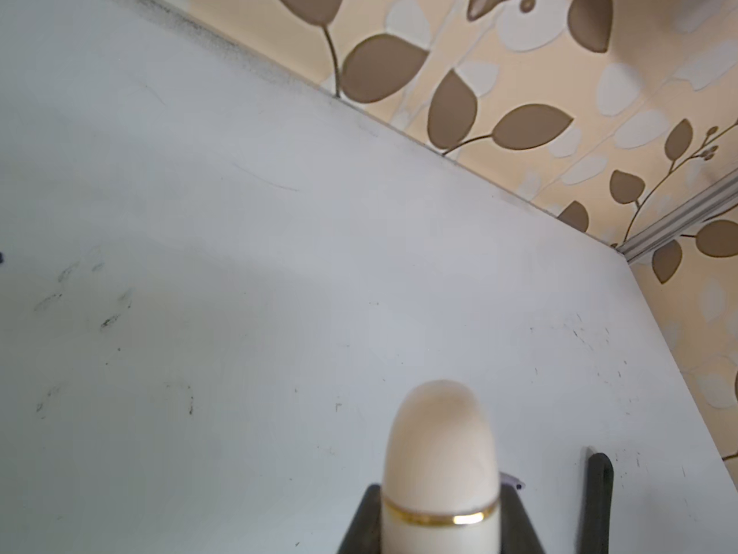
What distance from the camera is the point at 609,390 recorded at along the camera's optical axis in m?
0.437

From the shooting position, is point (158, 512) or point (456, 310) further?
point (456, 310)

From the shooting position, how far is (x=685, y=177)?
60.6 centimetres

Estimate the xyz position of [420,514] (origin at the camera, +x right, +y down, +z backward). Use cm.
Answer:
(0.9, 3.8, -6.4)

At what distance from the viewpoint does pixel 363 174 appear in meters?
0.394

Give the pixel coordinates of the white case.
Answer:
(440,482)

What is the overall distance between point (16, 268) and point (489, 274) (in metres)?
0.365

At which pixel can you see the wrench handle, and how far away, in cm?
(596,512), 30.5 cm

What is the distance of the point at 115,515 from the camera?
0.608ft

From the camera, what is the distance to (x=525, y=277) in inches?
18.24

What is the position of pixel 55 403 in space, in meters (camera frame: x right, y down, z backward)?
(-0.132, 0.052, -0.196)

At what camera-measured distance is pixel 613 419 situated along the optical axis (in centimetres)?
41.0

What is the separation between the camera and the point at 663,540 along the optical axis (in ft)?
1.147

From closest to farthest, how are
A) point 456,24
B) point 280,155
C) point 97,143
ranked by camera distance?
1. point 97,143
2. point 280,155
3. point 456,24

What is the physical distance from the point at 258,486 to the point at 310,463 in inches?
1.14

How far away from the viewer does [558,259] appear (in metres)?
0.539

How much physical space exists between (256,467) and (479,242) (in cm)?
32.8

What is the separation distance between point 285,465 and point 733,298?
0.797 m

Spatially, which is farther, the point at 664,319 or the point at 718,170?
the point at 664,319
